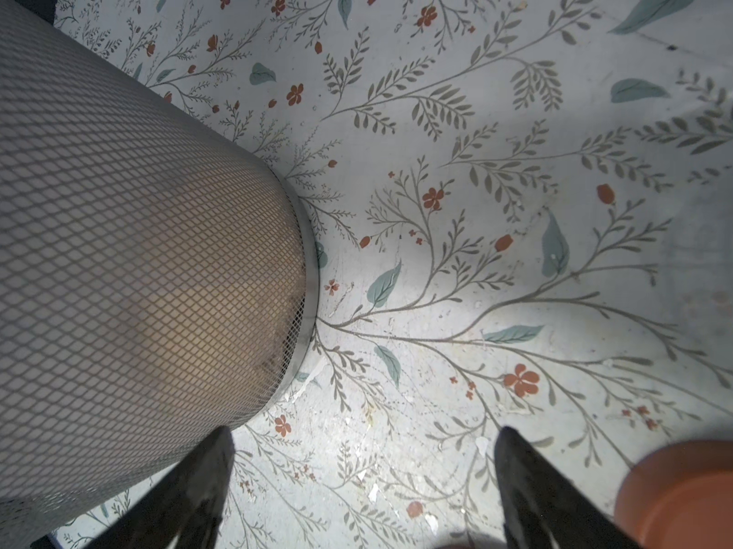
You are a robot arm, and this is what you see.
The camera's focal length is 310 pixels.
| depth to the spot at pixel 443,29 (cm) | 19.4 |
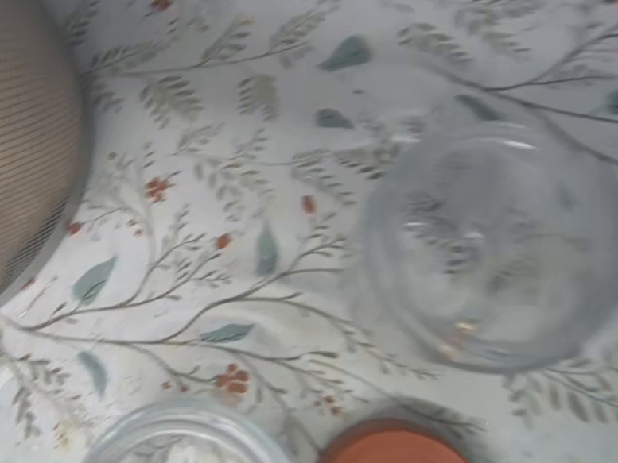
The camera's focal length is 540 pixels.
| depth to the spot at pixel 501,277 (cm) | 29.9 |
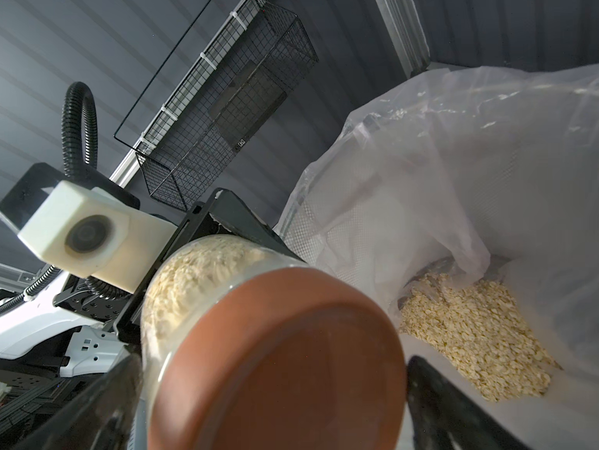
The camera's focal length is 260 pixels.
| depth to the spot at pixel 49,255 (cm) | 10.0 |
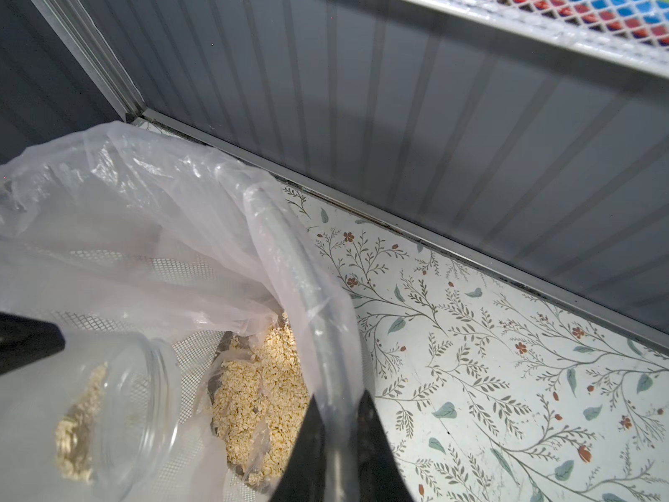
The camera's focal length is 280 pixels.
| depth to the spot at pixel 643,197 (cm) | 27.2 |
